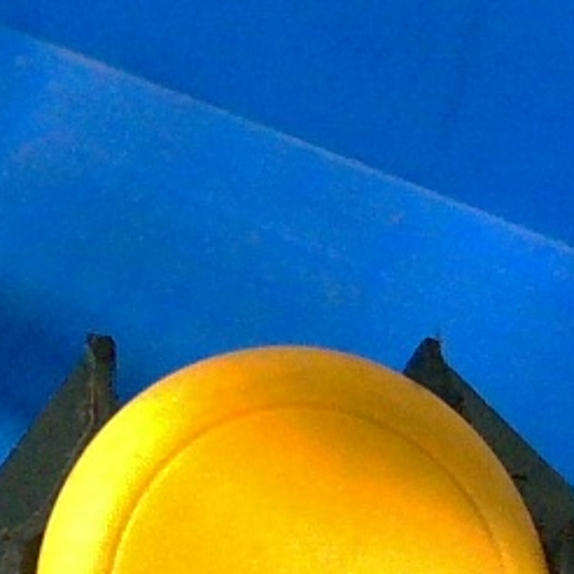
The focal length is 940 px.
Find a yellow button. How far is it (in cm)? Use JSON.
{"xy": [299, 547], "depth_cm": 6.7}
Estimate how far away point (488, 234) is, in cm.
35.1
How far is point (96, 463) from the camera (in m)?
0.072
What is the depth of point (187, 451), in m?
0.070
